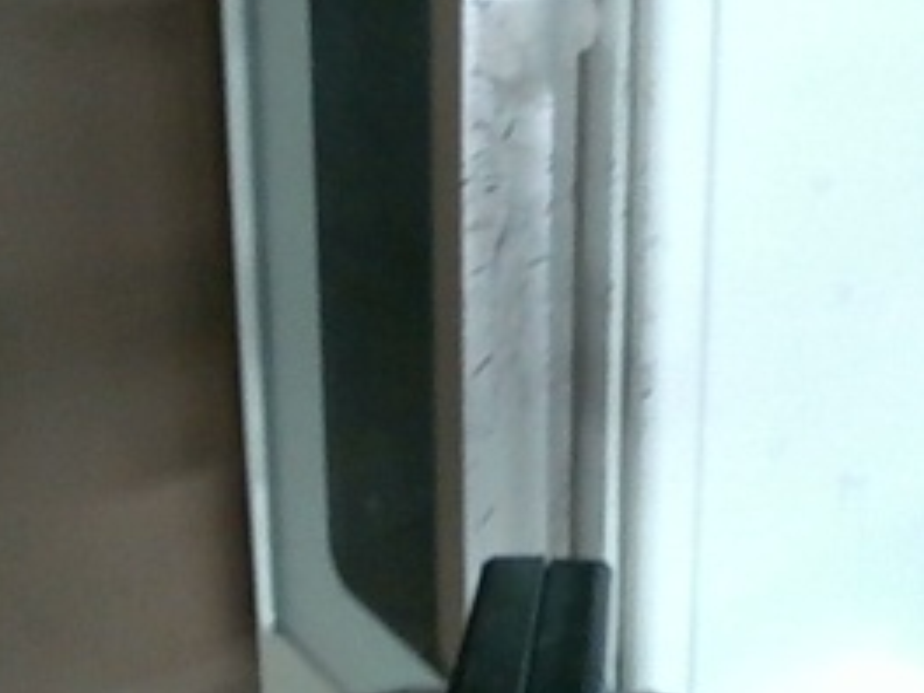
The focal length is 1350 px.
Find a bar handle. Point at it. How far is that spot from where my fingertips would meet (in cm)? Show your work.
Where the fingertips would meet: pixel (564, 612), depth ≈ 15.5 cm
Bar handle: pixel (502, 302), depth ≈ 23.7 cm
Forward = object depth - fingertip depth = 23.7 - 15.5 = 8.2 cm
Right of the fingertips ≈ -1.6 cm
Down from the fingertips ≈ -2.6 cm
Total distance = √(forward² + right² + down²) = √(8.2² + (-1.6)² + (-2.6)²) = 8.7 cm
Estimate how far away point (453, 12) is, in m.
0.221
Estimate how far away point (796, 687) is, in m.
0.288
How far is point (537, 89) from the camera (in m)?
0.230
